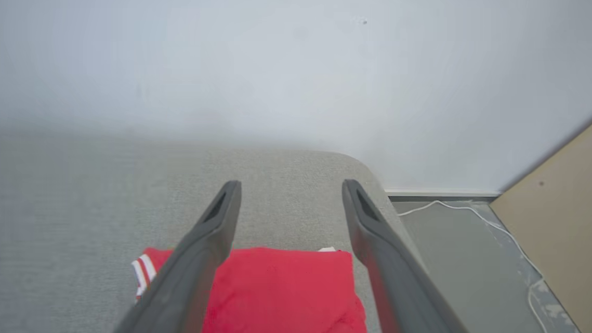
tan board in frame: Yes
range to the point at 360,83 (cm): 54.7
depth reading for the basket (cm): Not in this picture
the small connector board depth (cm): Small connector board not found
